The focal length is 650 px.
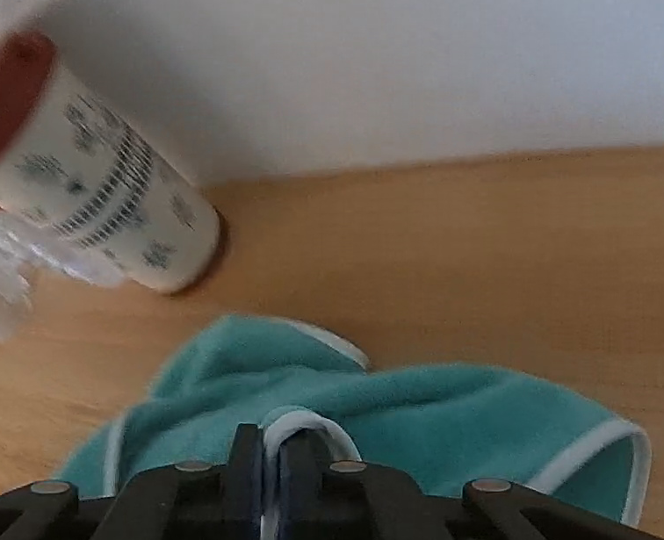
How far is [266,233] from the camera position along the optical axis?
40.6 centimetres

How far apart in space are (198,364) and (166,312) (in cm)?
9.8

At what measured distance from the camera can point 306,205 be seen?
0.398 meters

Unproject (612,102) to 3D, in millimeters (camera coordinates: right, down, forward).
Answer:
(130, -77, 279)

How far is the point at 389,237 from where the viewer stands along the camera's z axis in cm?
35.8

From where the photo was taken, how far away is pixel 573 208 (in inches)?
12.15

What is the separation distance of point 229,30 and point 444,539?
0.890ft

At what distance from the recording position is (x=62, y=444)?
0.418 m

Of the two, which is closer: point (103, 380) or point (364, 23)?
point (364, 23)

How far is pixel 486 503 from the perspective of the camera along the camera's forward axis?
8.6cm

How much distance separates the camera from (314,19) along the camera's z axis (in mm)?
279

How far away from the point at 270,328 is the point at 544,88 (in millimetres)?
178

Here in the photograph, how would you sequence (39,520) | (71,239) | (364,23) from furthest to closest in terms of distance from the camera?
(71,239) > (364,23) > (39,520)

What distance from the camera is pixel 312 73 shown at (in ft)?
1.035

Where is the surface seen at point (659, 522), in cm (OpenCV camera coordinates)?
(13.3, 10.0, 22.9)

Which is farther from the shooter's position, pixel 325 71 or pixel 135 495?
pixel 325 71

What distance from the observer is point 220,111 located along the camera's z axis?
1.196 ft

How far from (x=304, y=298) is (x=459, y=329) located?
3.76 inches

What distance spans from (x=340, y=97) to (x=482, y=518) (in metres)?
0.274

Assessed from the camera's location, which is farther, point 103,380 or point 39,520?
point 103,380

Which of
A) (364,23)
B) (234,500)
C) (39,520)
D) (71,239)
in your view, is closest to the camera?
(39,520)

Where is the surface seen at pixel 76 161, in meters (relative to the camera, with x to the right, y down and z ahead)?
(-0.127, -0.055, 0.312)

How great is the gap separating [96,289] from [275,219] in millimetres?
159
